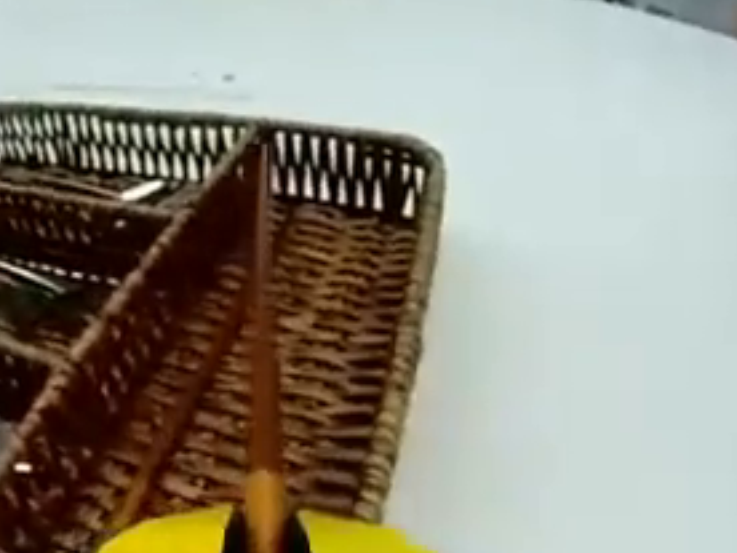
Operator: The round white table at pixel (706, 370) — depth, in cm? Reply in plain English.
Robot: The range from the camera to the round white table at pixel (706, 370) is 25.6 cm.
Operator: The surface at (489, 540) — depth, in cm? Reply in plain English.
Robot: Relative to the camera, the surface at (489, 540) sits at a depth of 18.0 cm.
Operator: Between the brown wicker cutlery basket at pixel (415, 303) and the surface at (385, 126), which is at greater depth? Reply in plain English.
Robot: Between the brown wicker cutlery basket at pixel (415, 303) and the surface at (385, 126), the object deeper in the scene is the surface at (385, 126).
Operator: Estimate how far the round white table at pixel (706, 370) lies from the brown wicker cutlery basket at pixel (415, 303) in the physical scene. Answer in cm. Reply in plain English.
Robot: The segment joining the brown wicker cutlery basket at pixel (415, 303) and the round white table at pixel (706, 370) has a length of 17.9 cm.
